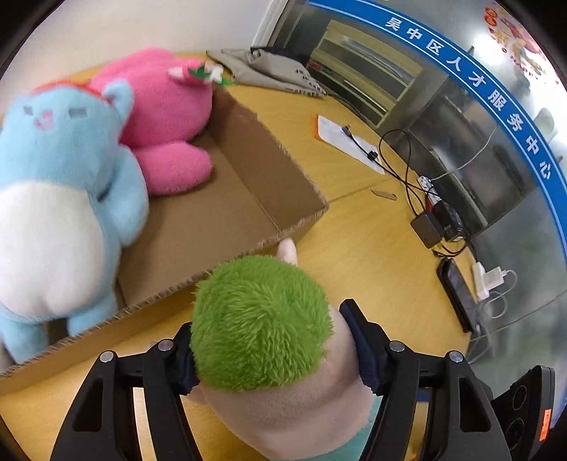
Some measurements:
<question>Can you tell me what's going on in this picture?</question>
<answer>A black gripper is at a green-topped plush toy over a wooden table, beside a cardboard box with blue and pink plush toys, with cables and a dark handheld device off to the right.</answer>
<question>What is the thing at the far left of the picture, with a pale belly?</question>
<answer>A blue and white plush toy.</answer>
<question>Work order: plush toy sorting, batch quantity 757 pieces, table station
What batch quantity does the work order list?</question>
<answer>757 pieces</answer>
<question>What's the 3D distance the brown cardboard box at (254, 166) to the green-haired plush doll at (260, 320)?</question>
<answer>19.3 centimetres.</answer>
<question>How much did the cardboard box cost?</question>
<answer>The photo doesn't show what the box cost, so I can't tell.</answer>
